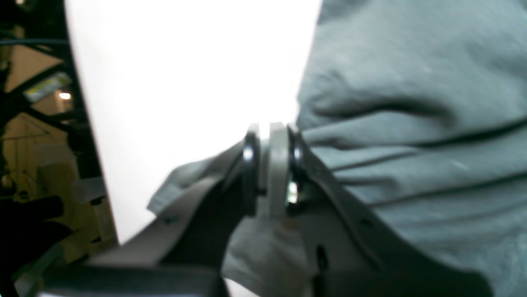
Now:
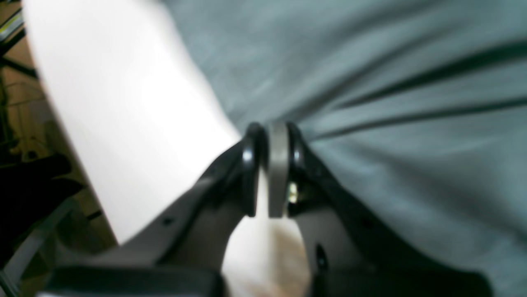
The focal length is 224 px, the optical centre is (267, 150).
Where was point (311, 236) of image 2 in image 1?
on the gripper
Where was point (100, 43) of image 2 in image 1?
[165, 152]
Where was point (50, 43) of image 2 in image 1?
[114, 140]
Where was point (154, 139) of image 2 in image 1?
hidden
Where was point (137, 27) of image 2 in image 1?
[203, 149]
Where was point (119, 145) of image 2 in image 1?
hidden
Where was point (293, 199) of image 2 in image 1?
on the gripper
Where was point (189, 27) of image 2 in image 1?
hidden
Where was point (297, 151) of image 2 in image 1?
on the gripper
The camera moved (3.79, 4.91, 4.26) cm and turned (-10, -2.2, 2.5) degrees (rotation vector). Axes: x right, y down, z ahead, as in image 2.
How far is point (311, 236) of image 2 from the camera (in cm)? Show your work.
Match in image 1: it moves with the camera, so can't triangulate
Depth ≈ 8.6 cm
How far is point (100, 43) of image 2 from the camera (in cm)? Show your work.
Match in image 1: (165, 152)
Lens distortion: small
Without the rotation = (165, 152) rotated by (10, 2.2, -2.5) degrees = (173, 117)
Disparity in y = 117 − 43 = 74 px
Pixels from centre = 117 − 150 = -33 px
Depth = (focal length × move down − pixels from centre × move ahead) ÷ disparity = (224 × 4.91 − (-33) × 4.26) ÷ 74 = (1099.84 − (-140.58)) ÷ 74 = 1240.42 ÷ 74 = 16.8 cm
